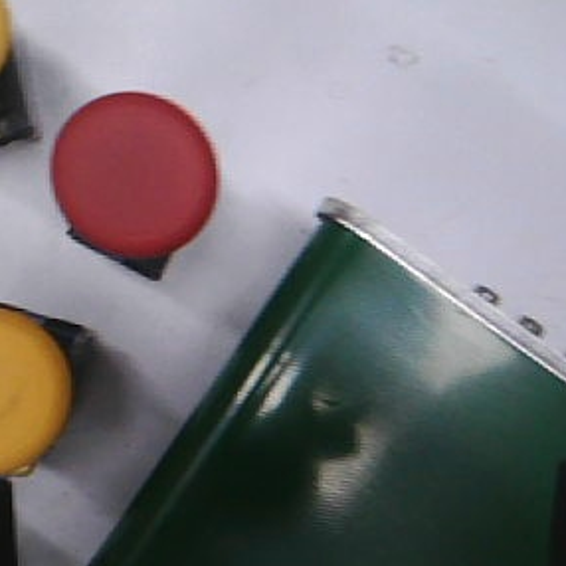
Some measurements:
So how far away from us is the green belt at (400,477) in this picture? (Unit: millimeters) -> The green belt at (400,477) sits about 232 millimeters away.
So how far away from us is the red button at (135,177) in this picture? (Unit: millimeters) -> The red button at (135,177) sits about 222 millimeters away.
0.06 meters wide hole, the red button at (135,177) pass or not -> Yes
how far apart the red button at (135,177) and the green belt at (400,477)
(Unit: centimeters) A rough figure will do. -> Somewhere around 9 centimeters.
